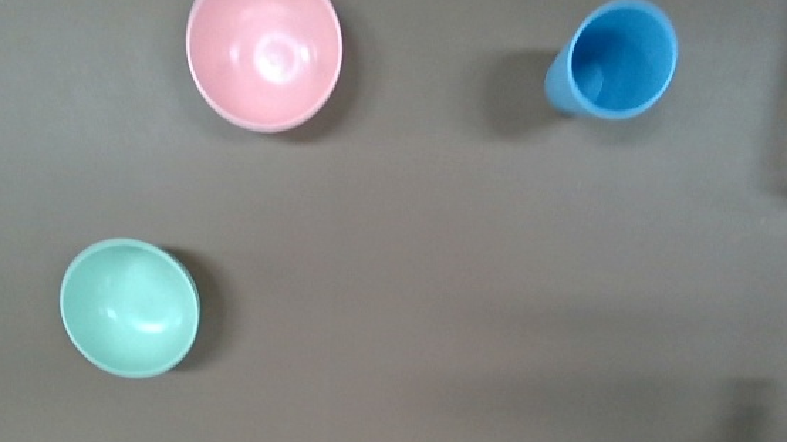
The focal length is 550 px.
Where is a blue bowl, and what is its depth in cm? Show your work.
Location: (128, 297)
Edges: (61, 308), (199, 308)
Size in pixels = 199 - 61 = 138 px
Physical size ≈ 12.9 cm
Depth = focal length × physical size / size in pixels = 550 × 12.9 / 138 = 51.4 cm
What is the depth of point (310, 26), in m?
0.496
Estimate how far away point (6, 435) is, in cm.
62.0
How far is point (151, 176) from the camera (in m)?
0.552
